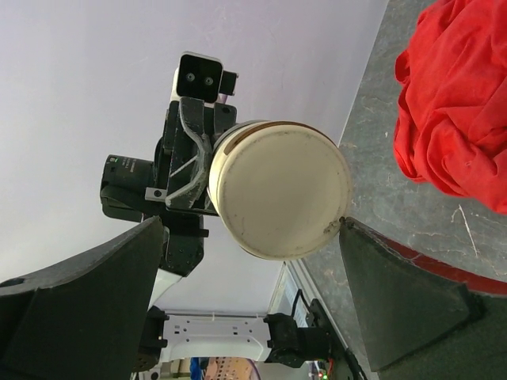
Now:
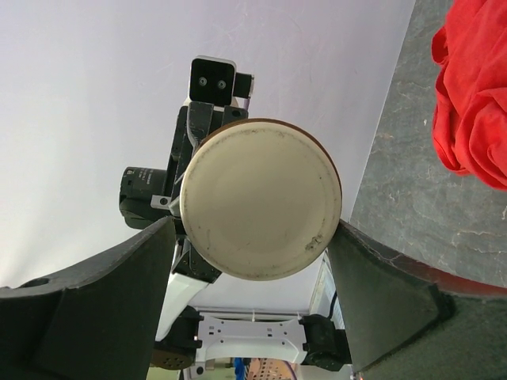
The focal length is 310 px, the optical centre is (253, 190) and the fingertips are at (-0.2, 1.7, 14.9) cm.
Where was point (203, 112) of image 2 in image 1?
[196, 108]
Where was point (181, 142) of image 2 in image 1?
[173, 136]
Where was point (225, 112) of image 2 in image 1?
[215, 109]
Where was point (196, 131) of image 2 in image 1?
[192, 127]
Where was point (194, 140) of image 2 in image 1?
[195, 135]
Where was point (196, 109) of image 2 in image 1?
[188, 105]
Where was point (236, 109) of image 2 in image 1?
[225, 106]
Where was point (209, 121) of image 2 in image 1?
[202, 117]
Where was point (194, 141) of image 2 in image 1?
[195, 136]
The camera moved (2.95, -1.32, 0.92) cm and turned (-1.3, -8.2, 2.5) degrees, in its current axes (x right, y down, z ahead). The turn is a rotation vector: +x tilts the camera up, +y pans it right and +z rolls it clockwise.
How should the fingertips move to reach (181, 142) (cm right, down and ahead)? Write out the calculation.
Match in image 1: (173, 136)
Lens distortion: small
Corrected for the turn = (173, 136) rotated by (1.3, 8.2, -2.5) degrees = (216, 133)
Shift in x = 216 − 181 = 35 px
Pixels from centre = 216 − 253 = -37 px
Depth = (focal length × move right − pixels from centre × move ahead) / shift = (310 × 2.95 − (-37) × 0.92) / 35 = (914.5 − (-34.04)) / 35 = 948.54 / 35 = 27.1 cm
Right of the camera = (x − centre x) × depth / focal length = (181 − 253) × 27.1 / 310 = -6.3 cm
Down from the camera = (y − centre y) × depth / focal length = (142 − 190) × 27.1 / 310 = -4.2 cm
From the fingertips = (right, down, depth) − fingertips = (-6.3, -4.2, 27.1) − (-0.2, 1.7, 14.9) = (-6.1, -5.9, 12.2) cm
Is that point where the fingertips would close? no
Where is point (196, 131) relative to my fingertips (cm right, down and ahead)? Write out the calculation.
Match in image 1: (192, 127)
Lens distortion: small
Corrected for the turn = (192, 127) rotated by (1.3, 8.2, -2.5) degrees = (234, 123)
Shift in x = 234 − 196 = 38 px
Pixels from centre = 234 − 253 = -19 px
Depth = (focal length × move right − pixels from centre × move ahead) / shift = (310 × 2.95 − (-19) × 0.92) / 38 = (914.5 − (-17.48)) / 38 = 931.98 / 38 = 24.5 cm
Right of the camera = (x − centre x) × depth / focal length = (196 − 253) × 24.5 / 310 = -4.5 cm
Down from the camera = (y − centre y) × depth / focal length = (131 − 190) × 24.5 / 310 = -4.7 cm
From the fingertips = (right, down, depth) − fingertips = (-4.5, -4.7, 24.5) − (-0.2, 1.7, 14.9) = (-4.3, -6.4, 9.6) cm
Is that point where the fingertips would close? no
